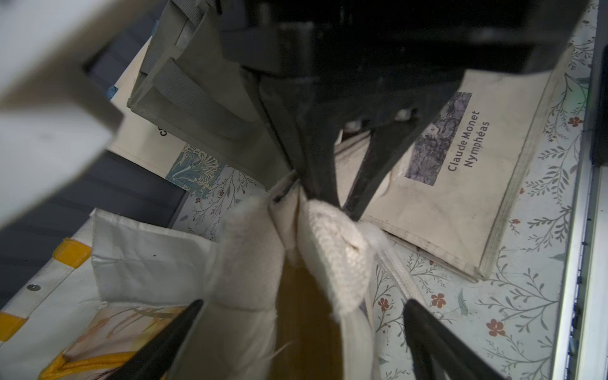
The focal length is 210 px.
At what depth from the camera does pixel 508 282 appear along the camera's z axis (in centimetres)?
28.0

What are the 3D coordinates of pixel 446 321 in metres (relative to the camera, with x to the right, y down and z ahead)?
(0.193, 0.168, 0.289)

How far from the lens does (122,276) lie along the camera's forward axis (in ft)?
0.868

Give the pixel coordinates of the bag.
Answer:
(306, 322)

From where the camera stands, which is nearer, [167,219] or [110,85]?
[110,85]

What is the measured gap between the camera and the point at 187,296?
31.9 cm

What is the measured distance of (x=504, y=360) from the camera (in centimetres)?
25.6

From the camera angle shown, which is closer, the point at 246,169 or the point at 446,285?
the point at 446,285

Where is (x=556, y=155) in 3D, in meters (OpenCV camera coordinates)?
(0.363, -0.046, 0.305)

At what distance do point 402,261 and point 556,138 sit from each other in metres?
0.278

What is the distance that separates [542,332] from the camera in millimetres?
252

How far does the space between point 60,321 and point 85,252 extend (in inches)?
4.56

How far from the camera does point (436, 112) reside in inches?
2.95

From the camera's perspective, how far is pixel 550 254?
273 mm

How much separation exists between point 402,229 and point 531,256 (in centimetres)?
15.6

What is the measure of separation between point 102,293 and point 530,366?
1.613ft

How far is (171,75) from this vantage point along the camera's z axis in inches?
10.30

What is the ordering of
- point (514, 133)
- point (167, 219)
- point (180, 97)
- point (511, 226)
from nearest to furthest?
1. point (180, 97)
2. point (511, 226)
3. point (514, 133)
4. point (167, 219)
